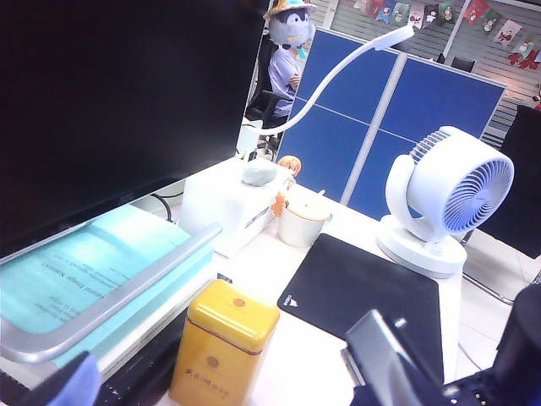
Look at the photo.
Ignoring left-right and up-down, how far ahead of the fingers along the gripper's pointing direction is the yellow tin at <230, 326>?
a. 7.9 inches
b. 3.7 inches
a
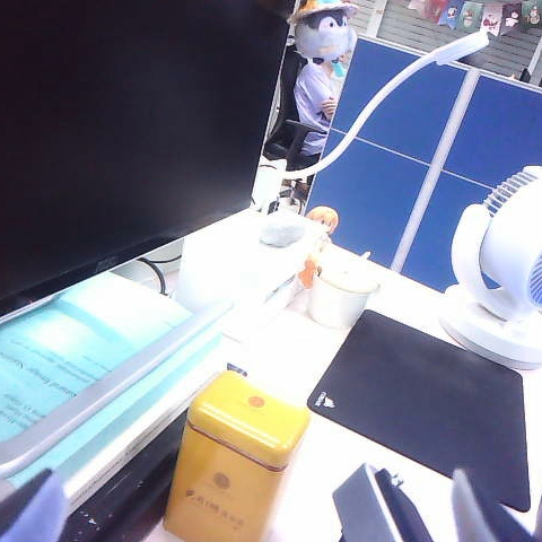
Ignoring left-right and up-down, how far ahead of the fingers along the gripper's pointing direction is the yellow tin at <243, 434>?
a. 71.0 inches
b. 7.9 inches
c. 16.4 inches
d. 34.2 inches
b
